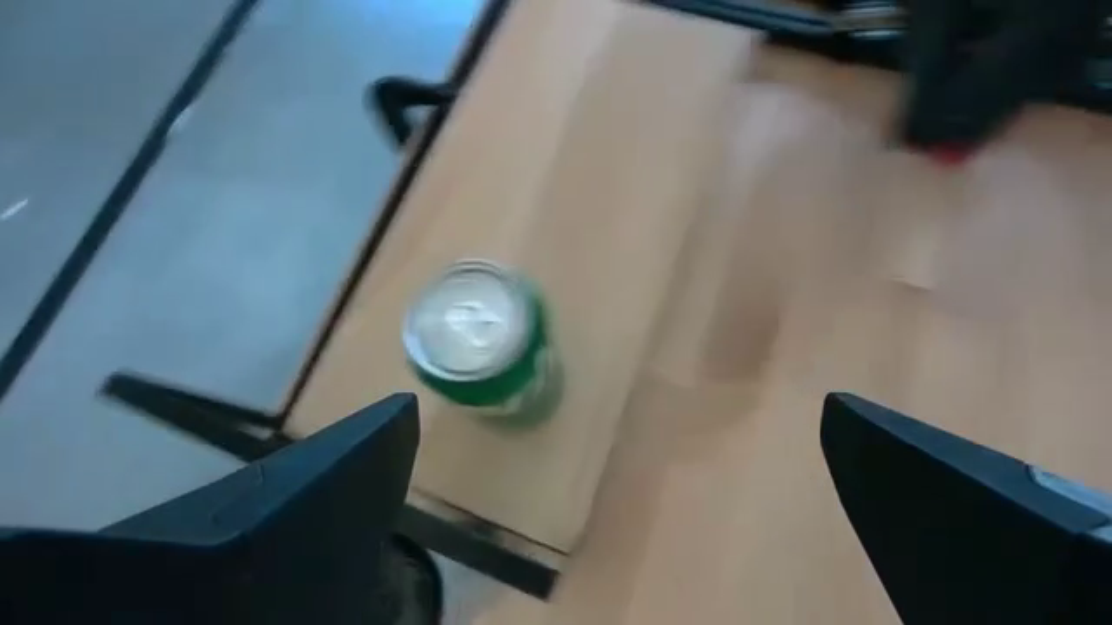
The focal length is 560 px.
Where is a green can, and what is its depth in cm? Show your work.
Position in the image: (480, 355)
Edge pixels: (403, 341), (548, 341)
Size in pixels = 548 - 403 = 145 px
Physical size ≈ 6.4 cm
Distance = focal length × physical size / size in pixels = 560 × 6.4 / 145 = 24.7 cm
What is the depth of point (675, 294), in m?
0.41
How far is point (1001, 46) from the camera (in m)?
0.23
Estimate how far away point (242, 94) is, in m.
1.59
